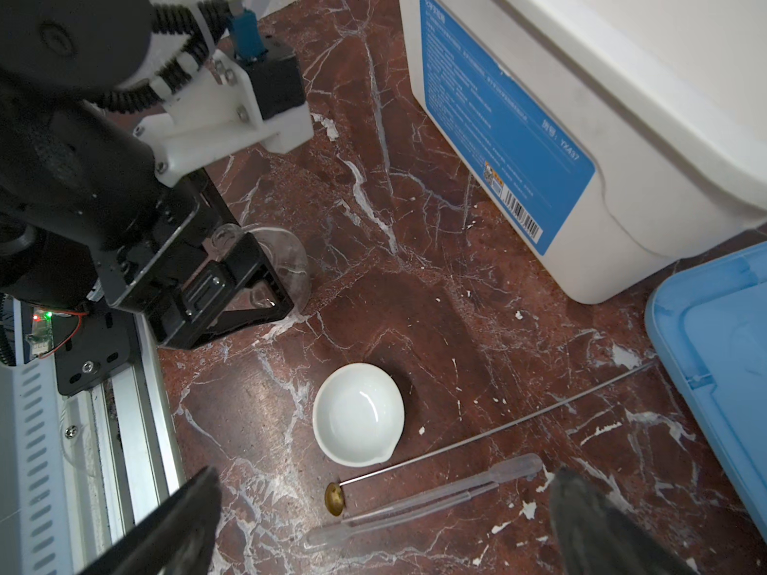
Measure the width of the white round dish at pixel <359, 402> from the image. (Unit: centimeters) 6.6
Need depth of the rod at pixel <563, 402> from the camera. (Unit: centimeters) 23.5
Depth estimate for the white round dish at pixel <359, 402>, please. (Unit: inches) 9.6
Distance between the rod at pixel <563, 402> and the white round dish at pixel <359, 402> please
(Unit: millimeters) 147
